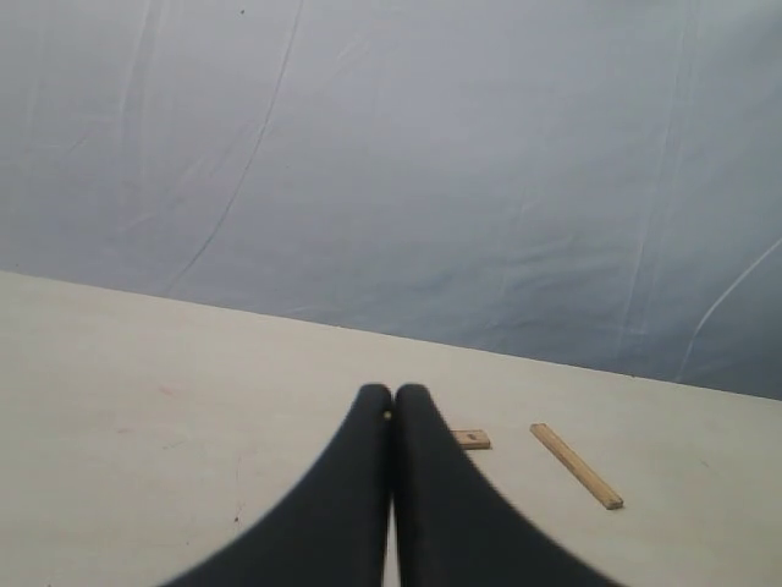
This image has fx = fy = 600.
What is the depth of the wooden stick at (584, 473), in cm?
58.5
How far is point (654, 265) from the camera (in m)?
0.940
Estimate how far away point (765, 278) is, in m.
0.998
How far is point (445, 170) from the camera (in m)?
0.821
